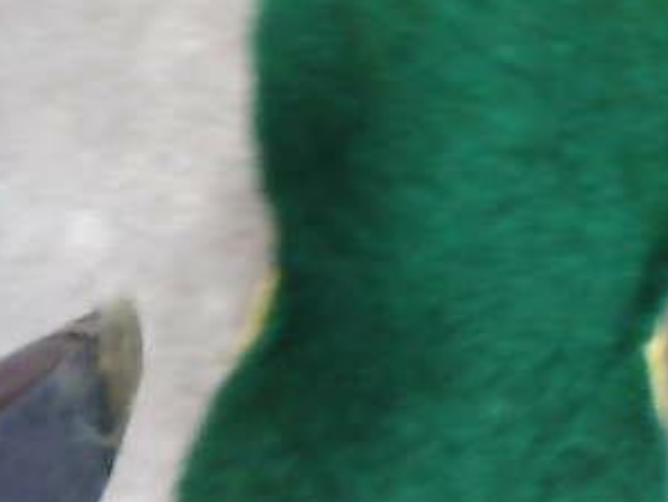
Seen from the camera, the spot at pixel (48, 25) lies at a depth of 168 mm.
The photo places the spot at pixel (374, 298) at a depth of 131 mm.
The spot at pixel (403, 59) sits 122 mm from the camera.
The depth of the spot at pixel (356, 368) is 134 mm.
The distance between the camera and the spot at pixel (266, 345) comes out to 139 mm.
